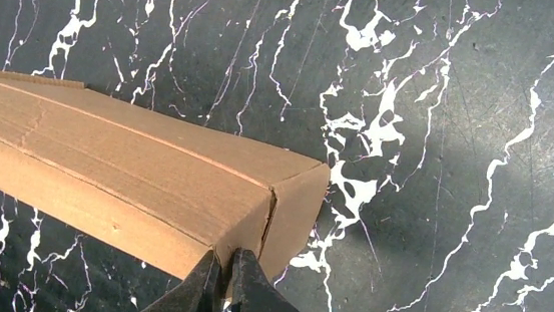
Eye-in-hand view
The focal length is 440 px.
Question: Could you tell me how far to the left or right the cardboard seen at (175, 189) is from the fingers?
Answer: 0.020 m to the left or so.

Question: how far till the fingertips are even with the cardboard
Answer: Looks like 0.029 m.

